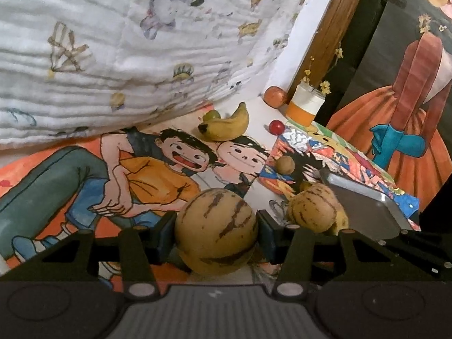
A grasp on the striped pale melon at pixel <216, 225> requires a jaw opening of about 4.5 centimetres.
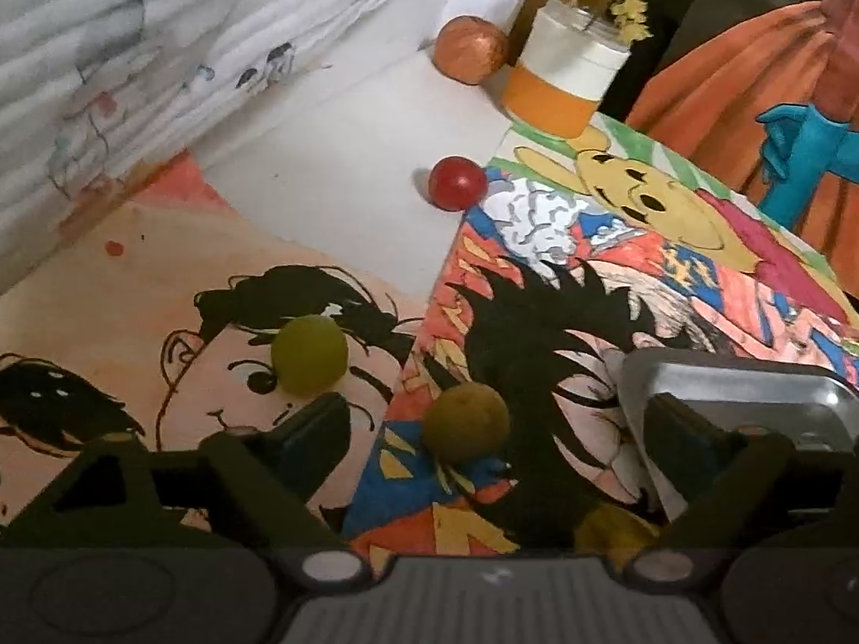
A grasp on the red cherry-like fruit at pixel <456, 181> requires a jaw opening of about 3.3 centimetres.
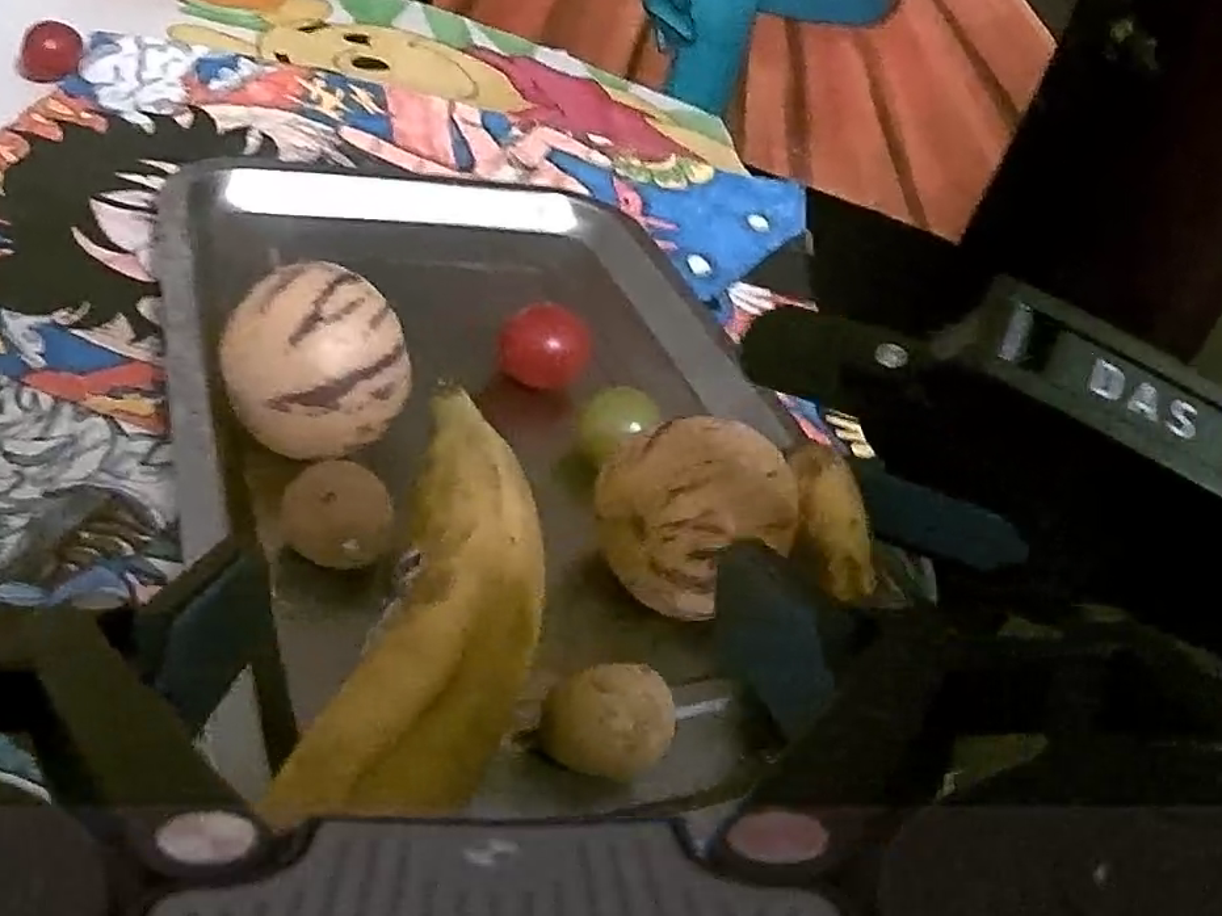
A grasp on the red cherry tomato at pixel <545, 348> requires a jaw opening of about 3.1 centimetres.
